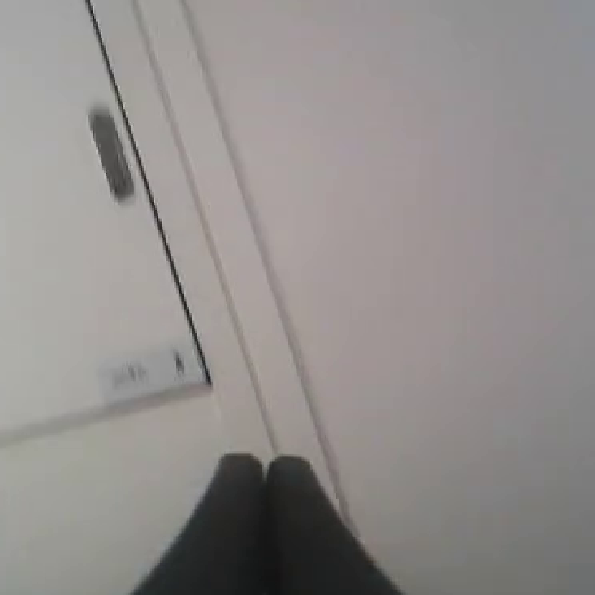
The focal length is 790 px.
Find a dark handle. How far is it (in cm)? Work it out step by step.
Pixel: (112, 154)
Opposite edges: (97, 108), (126, 199)
Size in the image = √((126 - 97)² + (199 - 108)²) = 96 px
Real size ≈ 11.0 cm
Distance = focal length × real size / size in the image = 790 × 11.0 / 96 = 90.5 cm
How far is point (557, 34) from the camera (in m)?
0.88
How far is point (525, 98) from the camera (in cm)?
88.9
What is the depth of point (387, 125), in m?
0.90
